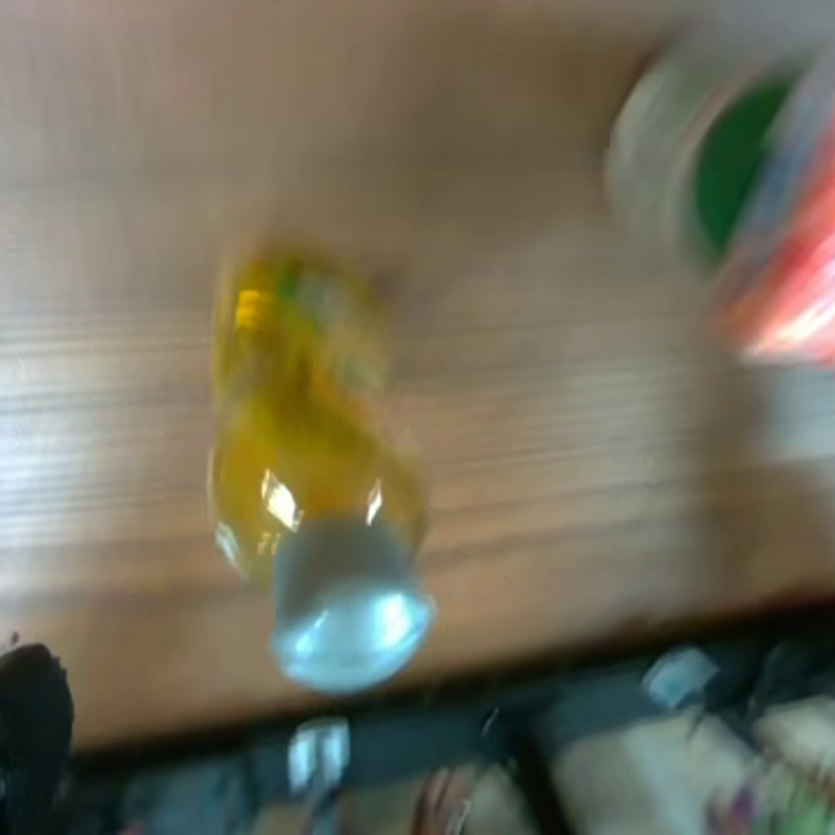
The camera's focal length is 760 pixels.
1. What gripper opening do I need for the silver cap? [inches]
1.2 inches wide.
